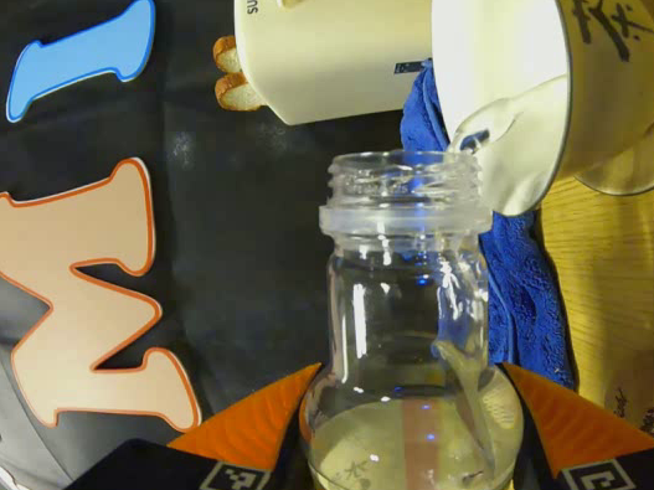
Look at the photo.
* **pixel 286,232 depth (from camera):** 0.474 meters
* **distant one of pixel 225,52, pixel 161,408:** pixel 161,408
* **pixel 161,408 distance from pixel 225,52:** 0.507 meters
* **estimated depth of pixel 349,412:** 0.092 meters
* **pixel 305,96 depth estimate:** 0.331 meters
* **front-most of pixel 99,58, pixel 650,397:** pixel 650,397
